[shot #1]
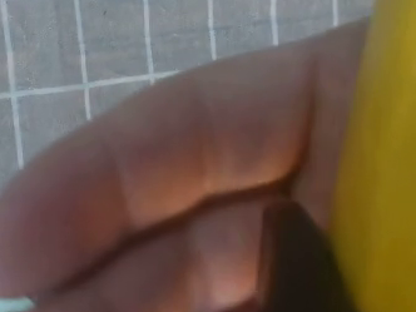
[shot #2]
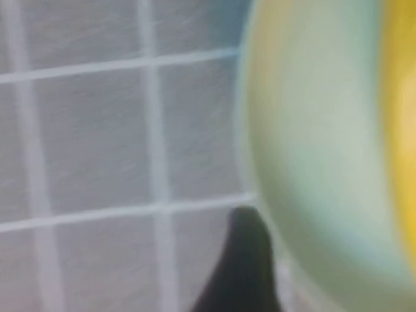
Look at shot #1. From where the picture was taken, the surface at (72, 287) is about 11.4 cm away.
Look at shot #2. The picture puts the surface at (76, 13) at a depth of 17.9 cm.
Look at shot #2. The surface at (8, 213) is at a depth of 19.2 cm.
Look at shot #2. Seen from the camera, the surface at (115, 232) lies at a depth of 20.1 cm.
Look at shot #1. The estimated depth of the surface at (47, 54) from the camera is 40.0 cm.
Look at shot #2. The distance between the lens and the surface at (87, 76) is 18.5 cm.
